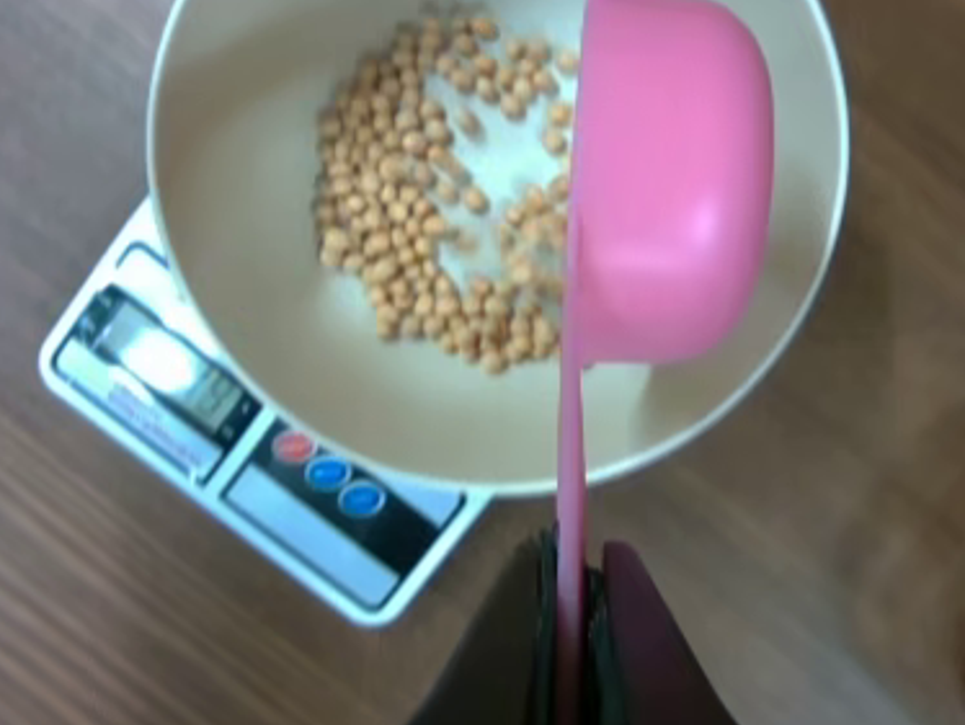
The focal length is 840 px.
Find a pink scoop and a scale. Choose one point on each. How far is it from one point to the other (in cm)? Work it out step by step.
Pink scoop: pixel (672, 138), depth ≈ 13.0 cm
Scale: pixel (357, 530), depth ≈ 28.1 cm
Difference in the image plane ≈ 13.9 cm
Depth difference = 28.1 − 13.0 = 15.1 cm
Total distance = √(difference in the image plane² + depth difference²) = √(13.9² + 15.1²) = 20.5 cm
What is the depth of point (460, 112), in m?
0.26
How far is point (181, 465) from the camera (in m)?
0.28
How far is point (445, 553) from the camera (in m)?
0.28
